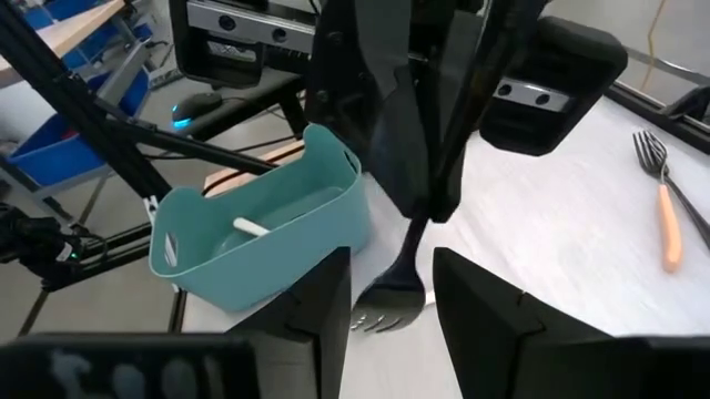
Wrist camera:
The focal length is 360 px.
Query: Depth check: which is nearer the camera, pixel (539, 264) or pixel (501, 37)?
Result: pixel (501, 37)
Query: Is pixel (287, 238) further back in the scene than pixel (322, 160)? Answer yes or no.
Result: no
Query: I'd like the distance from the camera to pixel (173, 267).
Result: 0.454 m
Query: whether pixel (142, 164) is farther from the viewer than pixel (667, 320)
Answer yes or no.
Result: yes
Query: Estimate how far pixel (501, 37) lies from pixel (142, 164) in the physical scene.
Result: 0.570 m
